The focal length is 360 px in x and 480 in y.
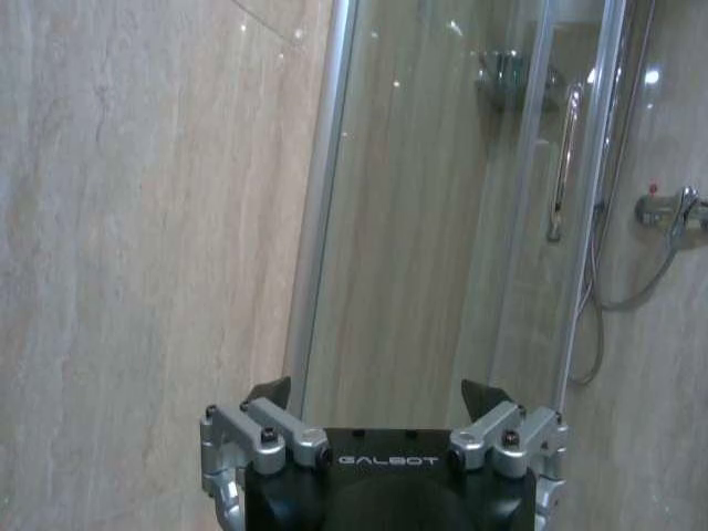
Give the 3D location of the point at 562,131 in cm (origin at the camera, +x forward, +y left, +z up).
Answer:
(45.4, -25.2, 13.0)

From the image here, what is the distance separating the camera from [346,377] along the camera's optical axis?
2.112ft

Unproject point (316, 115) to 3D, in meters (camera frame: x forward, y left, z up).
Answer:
(0.691, 0.085, 0.220)

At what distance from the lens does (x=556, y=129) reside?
0.458 meters

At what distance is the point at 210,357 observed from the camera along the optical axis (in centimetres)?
59.6

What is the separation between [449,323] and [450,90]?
26.5 centimetres

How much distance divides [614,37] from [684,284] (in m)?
0.812

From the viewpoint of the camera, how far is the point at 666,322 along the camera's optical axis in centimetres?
100.1

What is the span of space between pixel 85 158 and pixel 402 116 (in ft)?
1.480

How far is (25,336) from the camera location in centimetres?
41.7

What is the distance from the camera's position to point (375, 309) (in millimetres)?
617

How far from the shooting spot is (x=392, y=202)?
61.4cm

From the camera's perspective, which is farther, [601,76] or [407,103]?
[407,103]

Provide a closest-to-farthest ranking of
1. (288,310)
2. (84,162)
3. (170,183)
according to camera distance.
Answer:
(84,162) < (170,183) < (288,310)

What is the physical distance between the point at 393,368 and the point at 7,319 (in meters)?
0.492

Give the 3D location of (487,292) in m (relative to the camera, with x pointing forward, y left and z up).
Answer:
(0.507, -0.176, -0.024)

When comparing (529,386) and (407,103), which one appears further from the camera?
(407,103)

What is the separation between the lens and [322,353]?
68.2 centimetres

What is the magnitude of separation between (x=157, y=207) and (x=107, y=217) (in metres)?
0.060

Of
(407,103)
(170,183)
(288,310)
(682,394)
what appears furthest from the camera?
(682,394)

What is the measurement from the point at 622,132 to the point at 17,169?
1.373 m

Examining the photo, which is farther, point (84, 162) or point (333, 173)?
point (333, 173)

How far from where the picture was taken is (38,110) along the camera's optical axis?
0.398 meters
